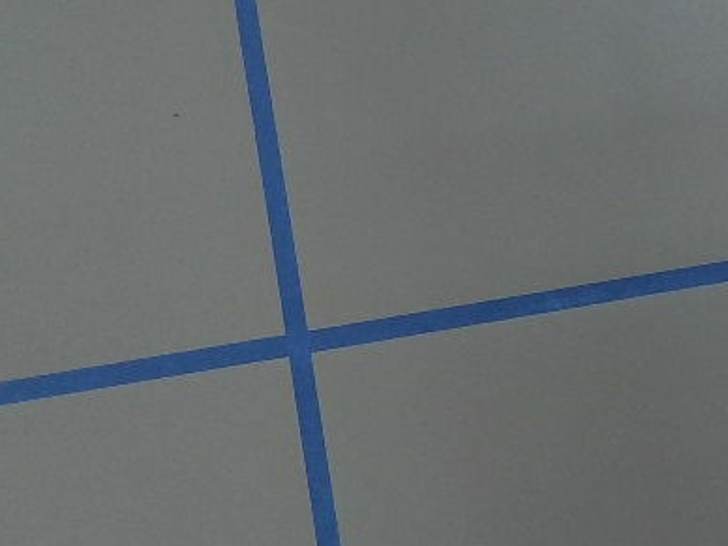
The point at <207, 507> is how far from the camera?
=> approx. 15.5 inches
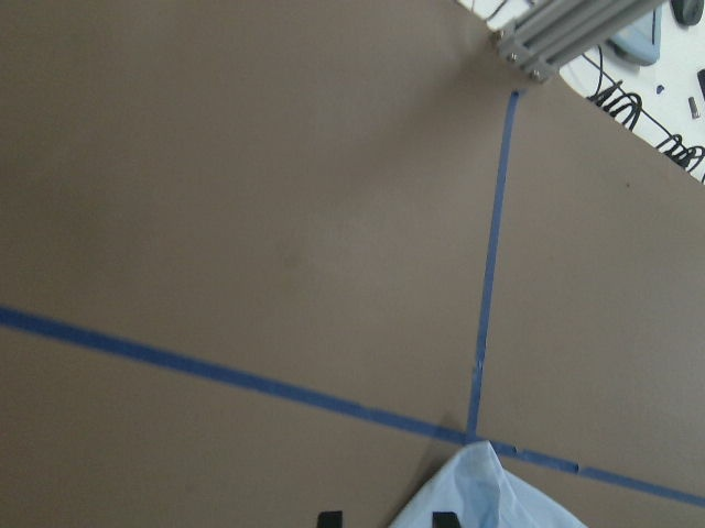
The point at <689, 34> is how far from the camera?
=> approx. 39.0 inches
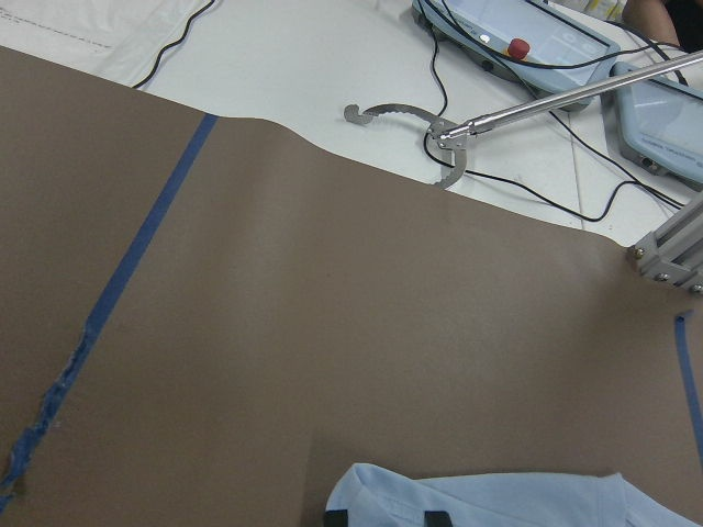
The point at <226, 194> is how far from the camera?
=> approx. 14.2 inches
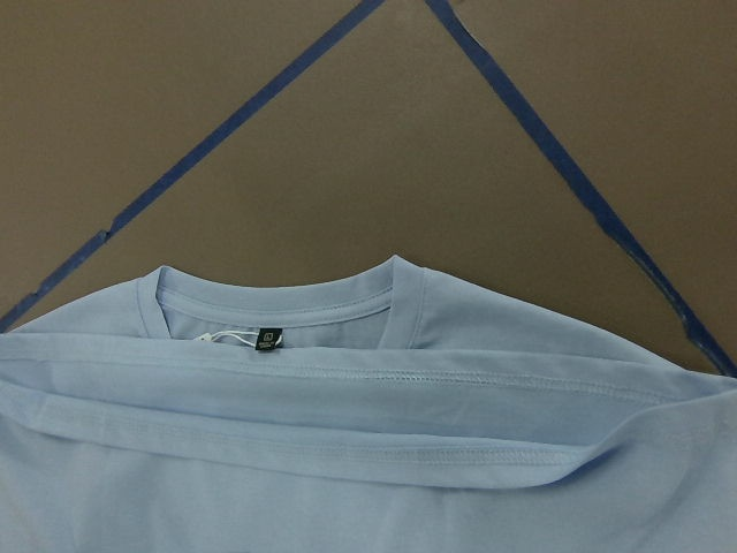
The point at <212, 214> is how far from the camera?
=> approx. 13.6 inches
